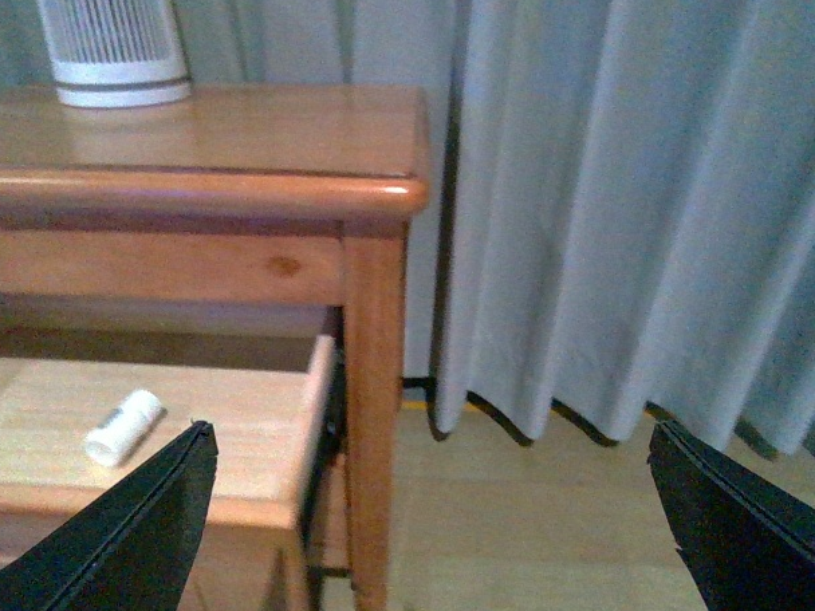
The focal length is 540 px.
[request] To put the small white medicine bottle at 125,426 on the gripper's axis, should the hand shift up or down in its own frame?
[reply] down
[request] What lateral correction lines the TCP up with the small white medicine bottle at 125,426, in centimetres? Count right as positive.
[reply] -19.7
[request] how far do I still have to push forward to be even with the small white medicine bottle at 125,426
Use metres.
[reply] 0.217
